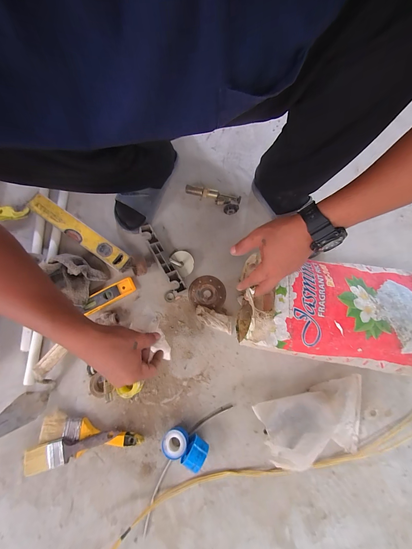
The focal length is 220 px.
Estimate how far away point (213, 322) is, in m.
0.528
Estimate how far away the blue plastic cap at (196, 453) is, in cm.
46.1
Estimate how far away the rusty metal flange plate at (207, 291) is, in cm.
55.5
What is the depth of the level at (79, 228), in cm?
56.9
